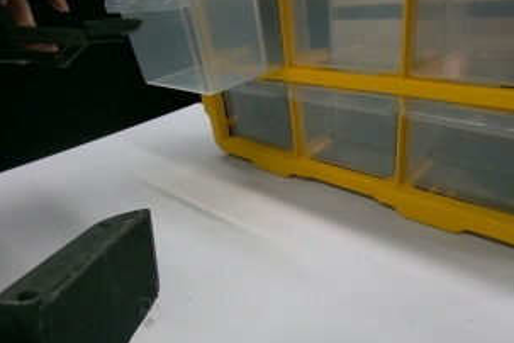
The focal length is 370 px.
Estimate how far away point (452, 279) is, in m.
0.260
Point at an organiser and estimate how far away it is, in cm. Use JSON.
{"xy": [257, 99], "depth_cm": 41.3}
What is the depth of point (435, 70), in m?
0.269
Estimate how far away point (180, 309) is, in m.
0.261
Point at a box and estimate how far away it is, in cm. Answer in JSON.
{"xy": [207, 38], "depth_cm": 29.4}
